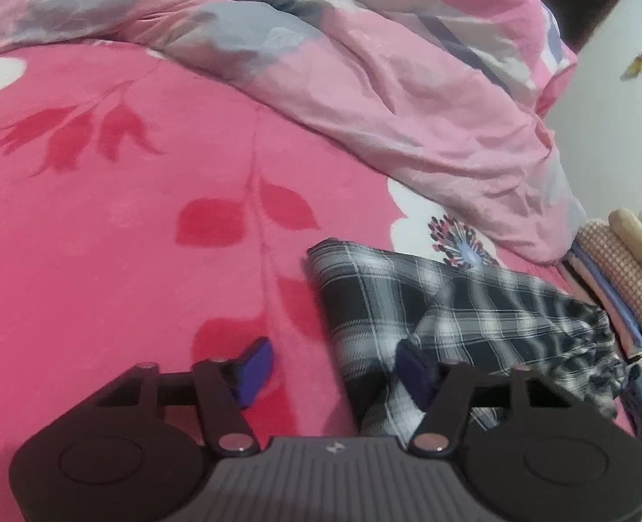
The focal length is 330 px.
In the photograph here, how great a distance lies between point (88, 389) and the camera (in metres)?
0.103

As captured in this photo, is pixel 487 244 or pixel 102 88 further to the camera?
pixel 487 244

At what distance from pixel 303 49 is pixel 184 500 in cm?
44.0

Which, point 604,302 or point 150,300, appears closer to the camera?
point 150,300

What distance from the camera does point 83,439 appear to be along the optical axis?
5.1 cm

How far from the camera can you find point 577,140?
1348 mm

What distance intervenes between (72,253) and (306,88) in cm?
30.4

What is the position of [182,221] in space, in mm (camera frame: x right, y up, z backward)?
(-86, 25, -192)

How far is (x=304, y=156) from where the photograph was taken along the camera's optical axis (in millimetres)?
315

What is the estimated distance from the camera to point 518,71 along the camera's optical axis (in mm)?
456

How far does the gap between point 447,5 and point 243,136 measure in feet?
1.412

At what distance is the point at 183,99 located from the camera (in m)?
0.283

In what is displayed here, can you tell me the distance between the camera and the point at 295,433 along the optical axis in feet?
0.452

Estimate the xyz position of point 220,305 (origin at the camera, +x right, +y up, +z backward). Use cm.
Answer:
(-5.2, -2.3, -16.6)

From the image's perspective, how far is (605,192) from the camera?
3.852ft

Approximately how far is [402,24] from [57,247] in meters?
0.553

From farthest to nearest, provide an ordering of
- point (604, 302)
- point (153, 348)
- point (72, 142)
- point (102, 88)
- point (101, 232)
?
point (604, 302), point (102, 88), point (72, 142), point (101, 232), point (153, 348)

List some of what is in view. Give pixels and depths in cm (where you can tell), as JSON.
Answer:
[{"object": "black-and-white plaid garment", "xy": [442, 315]}, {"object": "pink floral bedspread", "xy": [109, 240], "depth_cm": 15.4}, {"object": "rumpled pink duvet", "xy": [397, 111], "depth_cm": 41.3}]
